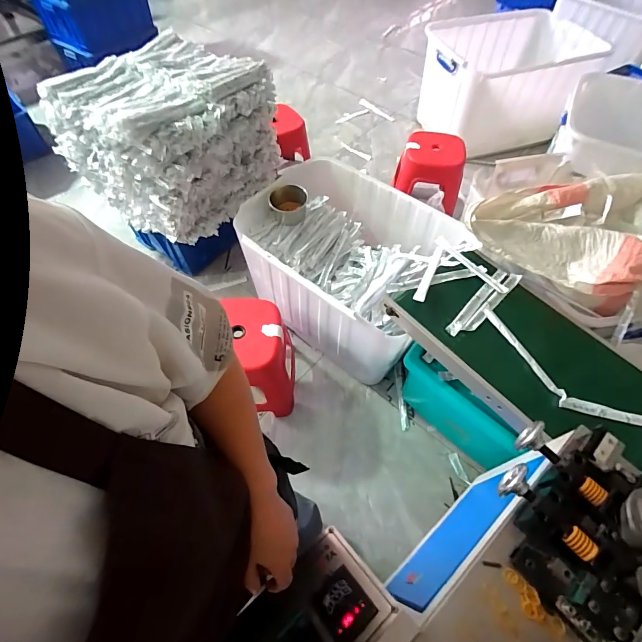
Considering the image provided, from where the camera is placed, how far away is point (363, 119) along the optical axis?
222.7 centimetres

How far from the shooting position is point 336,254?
1.303m

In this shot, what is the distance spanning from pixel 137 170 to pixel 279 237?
1.560 ft

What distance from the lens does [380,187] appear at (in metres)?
1.271

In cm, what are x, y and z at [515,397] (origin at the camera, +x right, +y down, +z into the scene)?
(42.9, 16.8, 80.5)

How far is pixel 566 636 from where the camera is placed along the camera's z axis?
50.2 cm

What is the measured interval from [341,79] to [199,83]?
1.620 metres

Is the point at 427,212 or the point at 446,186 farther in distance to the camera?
the point at 446,186

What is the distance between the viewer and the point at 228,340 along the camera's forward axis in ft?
1.108

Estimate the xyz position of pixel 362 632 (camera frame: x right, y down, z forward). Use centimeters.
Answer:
(5.7, 43.3, 50.8)

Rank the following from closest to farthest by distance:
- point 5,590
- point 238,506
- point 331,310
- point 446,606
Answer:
point 5,590 → point 238,506 → point 446,606 → point 331,310

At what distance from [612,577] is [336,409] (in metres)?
0.871

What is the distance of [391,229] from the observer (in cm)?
133.5

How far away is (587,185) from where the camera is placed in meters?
0.942

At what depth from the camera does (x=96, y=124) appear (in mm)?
1088

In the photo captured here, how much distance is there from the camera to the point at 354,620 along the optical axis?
1.714 feet

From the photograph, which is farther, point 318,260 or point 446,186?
point 446,186

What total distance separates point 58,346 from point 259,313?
3.067 feet

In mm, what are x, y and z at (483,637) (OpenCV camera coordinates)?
(223, 434, 502)

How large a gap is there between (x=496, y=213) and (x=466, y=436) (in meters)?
0.656

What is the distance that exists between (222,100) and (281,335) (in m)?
0.801

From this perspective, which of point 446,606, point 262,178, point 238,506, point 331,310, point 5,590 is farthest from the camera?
point 262,178

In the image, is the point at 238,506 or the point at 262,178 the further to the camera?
the point at 262,178
